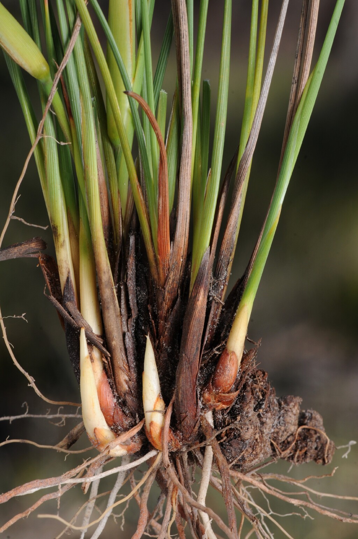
Width-wise, the clump of soil comes in at 18 mm.
The picture puts the clump of soil at a depth of 102 mm.
